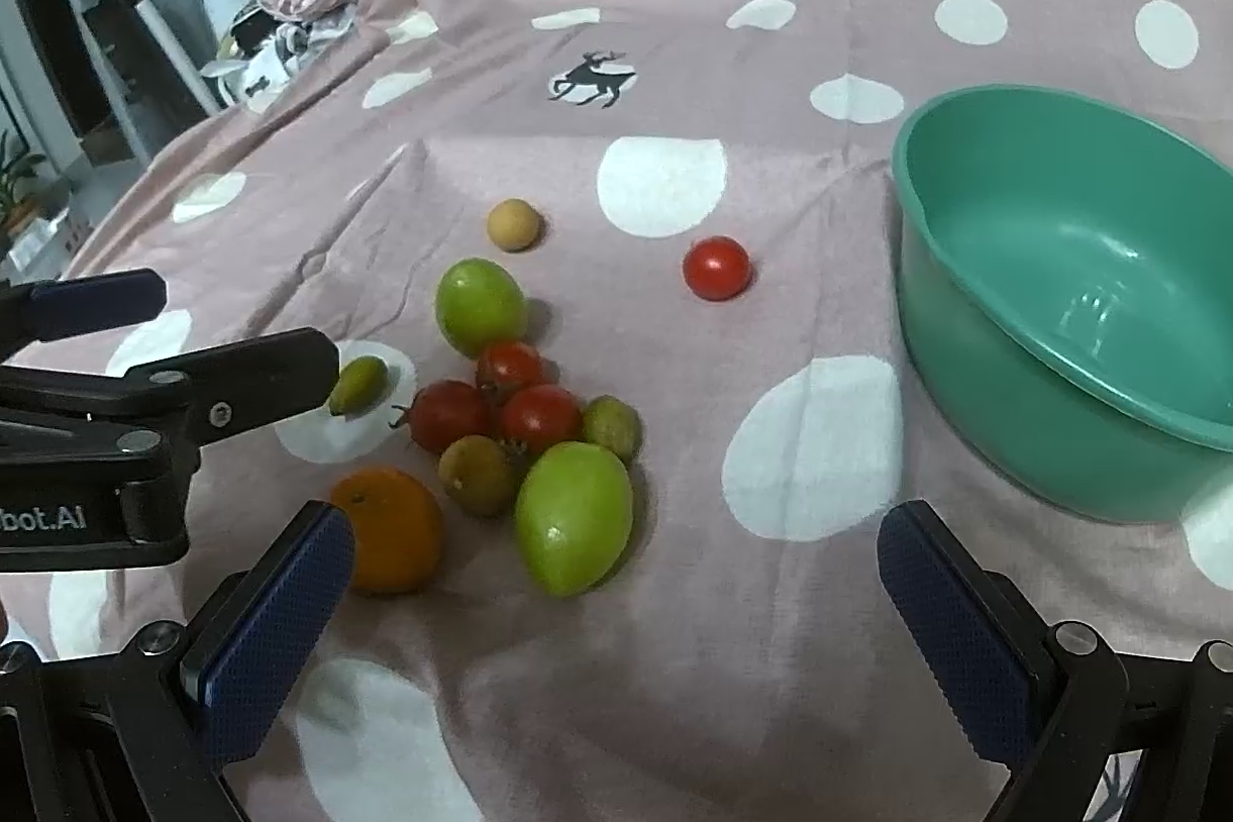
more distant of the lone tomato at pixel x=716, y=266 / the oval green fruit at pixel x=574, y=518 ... lone tomato
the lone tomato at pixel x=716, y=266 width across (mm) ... 30
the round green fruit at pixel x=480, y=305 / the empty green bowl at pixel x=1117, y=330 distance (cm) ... 28.5
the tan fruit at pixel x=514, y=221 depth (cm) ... 31.2
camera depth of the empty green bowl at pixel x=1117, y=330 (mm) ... 221
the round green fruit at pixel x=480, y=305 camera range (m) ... 0.240
